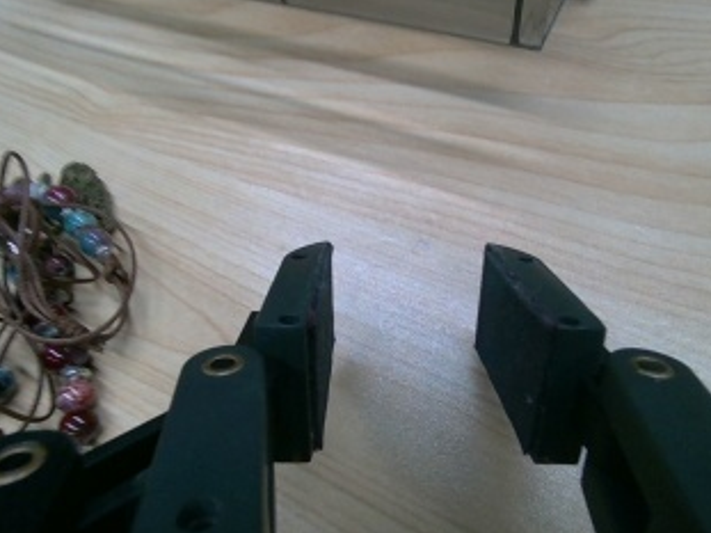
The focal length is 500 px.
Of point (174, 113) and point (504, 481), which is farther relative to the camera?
point (174, 113)

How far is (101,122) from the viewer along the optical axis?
176 mm

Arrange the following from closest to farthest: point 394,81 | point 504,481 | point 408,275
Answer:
point 504,481
point 408,275
point 394,81

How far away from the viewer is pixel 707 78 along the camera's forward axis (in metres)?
0.15

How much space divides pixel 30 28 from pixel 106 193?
123 millimetres

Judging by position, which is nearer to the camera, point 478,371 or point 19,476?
point 19,476

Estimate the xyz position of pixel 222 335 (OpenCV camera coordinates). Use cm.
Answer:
(-3.3, 1.7, 12.3)

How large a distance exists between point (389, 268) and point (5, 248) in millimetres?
97

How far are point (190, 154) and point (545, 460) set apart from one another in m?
0.14

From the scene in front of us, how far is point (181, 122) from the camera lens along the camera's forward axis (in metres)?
0.17

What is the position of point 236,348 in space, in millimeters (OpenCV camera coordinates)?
(-17, 12, 72)

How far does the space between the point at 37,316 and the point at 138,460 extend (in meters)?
0.07

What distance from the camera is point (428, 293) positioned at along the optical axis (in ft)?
0.40

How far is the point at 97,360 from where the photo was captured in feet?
0.41

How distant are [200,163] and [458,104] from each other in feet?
0.28

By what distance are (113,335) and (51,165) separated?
0.258 ft

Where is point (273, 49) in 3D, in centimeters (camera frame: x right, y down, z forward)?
(-3.1, -8.2, 18.8)

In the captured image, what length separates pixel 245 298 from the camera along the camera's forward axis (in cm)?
12.8

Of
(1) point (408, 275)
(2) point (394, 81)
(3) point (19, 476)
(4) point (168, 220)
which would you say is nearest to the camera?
(3) point (19, 476)

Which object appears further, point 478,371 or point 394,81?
point 394,81

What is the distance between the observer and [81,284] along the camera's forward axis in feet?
0.45

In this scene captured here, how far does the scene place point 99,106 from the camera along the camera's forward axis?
7.16 inches

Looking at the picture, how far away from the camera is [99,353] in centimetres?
12.4
